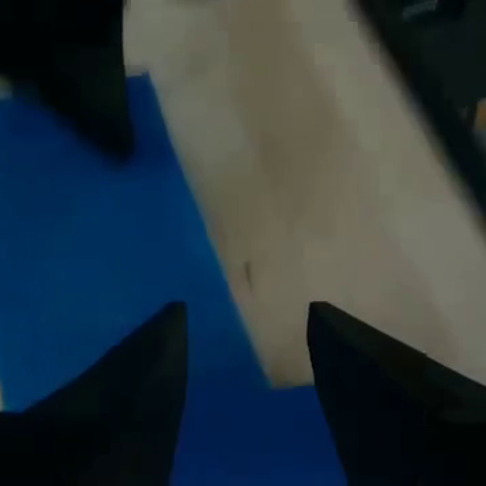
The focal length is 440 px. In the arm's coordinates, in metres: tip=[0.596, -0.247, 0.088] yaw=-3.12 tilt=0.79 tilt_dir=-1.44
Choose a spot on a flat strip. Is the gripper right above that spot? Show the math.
Flat strip: at (65, 230)
Where the gripper would land: (254, 368)
Gap right in the image ≈ -0.084 m
Gap up in the image ≈ 0.062 m
Image right, in the arm's axes = (cos(yaw), sin(yaw)) = (cos(-3.12), sin(-3.12)) = (-1.000, -0.022)
Image up, in the arm's axes = (-sin(yaw), cos(yaw)) = (0.022, -1.000)
Move = gap right × image right + gap up × image up = -0.084 × (-1.000, -0.022) + 0.062 × (0.022, -1.000) = (0.085, -0.060) m
Goal = tip + move = (0.596, -0.247) + (0.085, -0.060) = (0.681, -0.307) m
Distance to move = √(0.085² + (-0.060)²) = 0.104 m
Lined up (within 0.02 m)? 0.104 ≥ 0.02, so no
